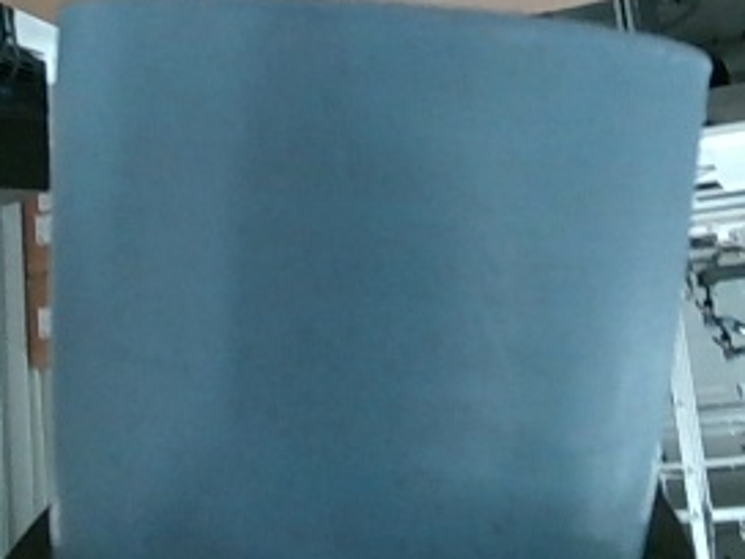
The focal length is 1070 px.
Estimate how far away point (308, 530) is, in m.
0.11
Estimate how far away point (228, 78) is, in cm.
10.2
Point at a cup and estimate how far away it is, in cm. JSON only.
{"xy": [368, 390], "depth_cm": 10.5}
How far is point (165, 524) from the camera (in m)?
0.11
